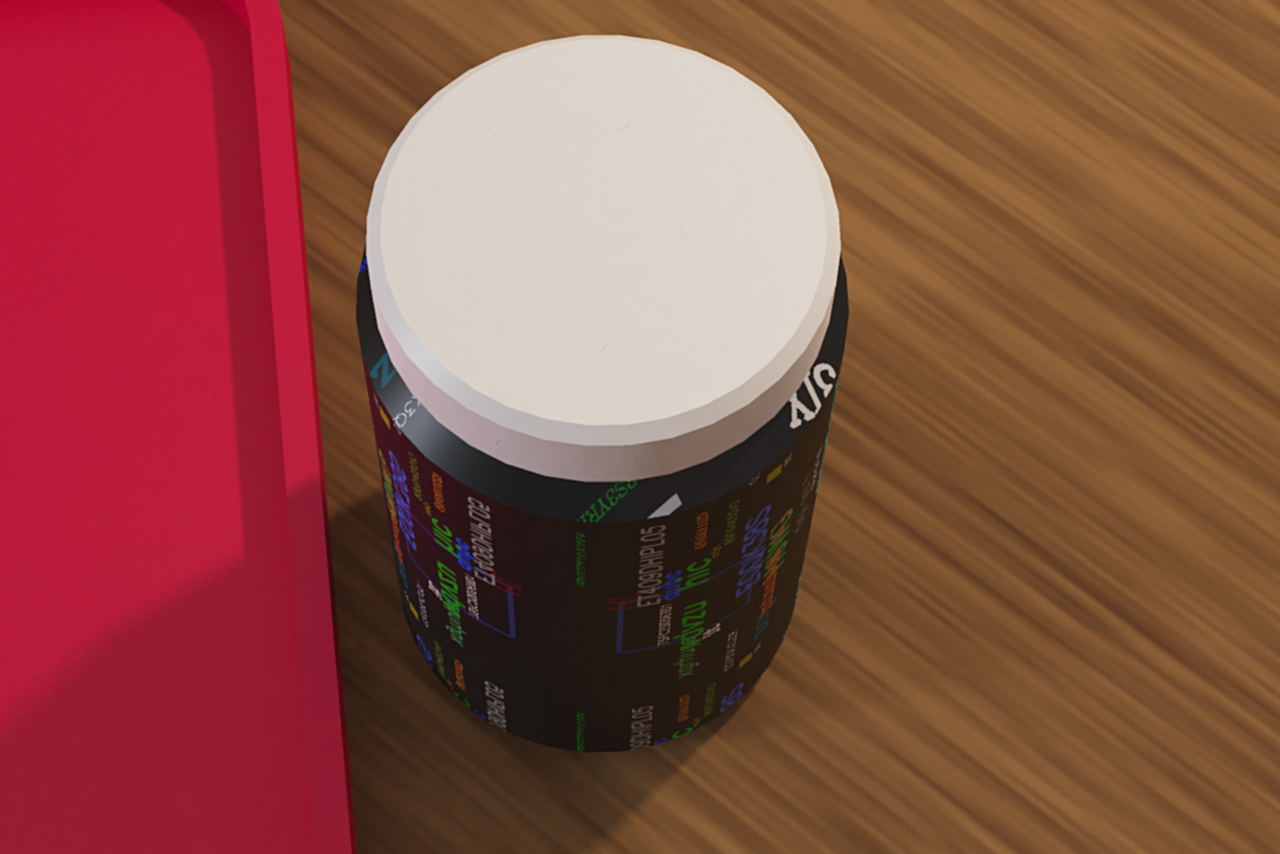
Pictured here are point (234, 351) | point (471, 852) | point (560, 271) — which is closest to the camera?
point (560, 271)

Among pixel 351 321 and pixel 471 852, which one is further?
pixel 351 321

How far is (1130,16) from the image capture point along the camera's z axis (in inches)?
20.30

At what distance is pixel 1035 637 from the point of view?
458 mm

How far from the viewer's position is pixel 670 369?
344 mm

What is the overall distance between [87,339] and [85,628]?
56 mm

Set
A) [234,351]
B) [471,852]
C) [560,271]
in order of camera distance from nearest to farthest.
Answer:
[560,271] < [471,852] < [234,351]

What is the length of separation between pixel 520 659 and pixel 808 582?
72 mm

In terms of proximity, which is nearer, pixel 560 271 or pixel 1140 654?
pixel 560 271

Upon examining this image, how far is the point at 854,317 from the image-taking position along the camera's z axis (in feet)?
1.591

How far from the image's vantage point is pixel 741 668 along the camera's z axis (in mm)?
431

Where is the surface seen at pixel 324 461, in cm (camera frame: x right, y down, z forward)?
(-5.6, 0.6, 47.0)

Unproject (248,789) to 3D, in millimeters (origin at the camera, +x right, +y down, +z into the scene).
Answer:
(-65, 60, 440)

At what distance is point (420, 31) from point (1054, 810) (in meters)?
0.192

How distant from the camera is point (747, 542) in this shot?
1.248 feet

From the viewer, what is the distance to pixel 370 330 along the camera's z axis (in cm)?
36.7

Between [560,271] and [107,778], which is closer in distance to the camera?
[560,271]

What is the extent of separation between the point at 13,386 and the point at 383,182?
5.56 inches

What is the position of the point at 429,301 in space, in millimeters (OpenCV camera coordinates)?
(-28, -17, 348)

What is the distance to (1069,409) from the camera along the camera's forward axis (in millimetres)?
478

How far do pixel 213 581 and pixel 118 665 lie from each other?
22mm

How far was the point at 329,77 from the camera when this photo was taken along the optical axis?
0.506 m
